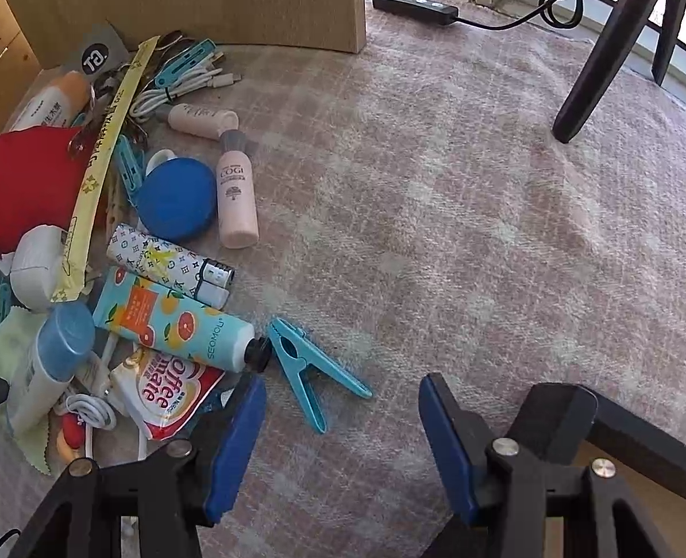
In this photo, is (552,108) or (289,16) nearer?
(552,108)

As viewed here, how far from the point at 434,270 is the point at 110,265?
20.1 centimetres

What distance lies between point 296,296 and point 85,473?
0.416ft

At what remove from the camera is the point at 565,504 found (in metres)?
0.06

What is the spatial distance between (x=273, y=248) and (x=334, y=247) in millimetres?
33

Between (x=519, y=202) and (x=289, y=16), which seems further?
(x=289, y=16)

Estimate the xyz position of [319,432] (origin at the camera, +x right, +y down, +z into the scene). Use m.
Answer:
(-0.010, 0.068, 0.148)

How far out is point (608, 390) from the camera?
0.14 m

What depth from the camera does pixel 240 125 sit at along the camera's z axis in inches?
8.25

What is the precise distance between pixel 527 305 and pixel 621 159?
0.13 metres

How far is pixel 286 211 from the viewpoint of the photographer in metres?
0.19

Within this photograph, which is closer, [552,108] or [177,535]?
[177,535]

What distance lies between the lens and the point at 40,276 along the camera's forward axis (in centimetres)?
15.2

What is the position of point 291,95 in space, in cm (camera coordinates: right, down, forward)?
(-3.4, -12.1, 21.0)

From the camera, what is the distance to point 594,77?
135 mm

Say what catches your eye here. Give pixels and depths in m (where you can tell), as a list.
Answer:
- tripod (621,19)
- teal clothespin (307,359): 0.151 m

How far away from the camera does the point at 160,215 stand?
17.7 centimetres

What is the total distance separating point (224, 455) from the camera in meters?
0.07
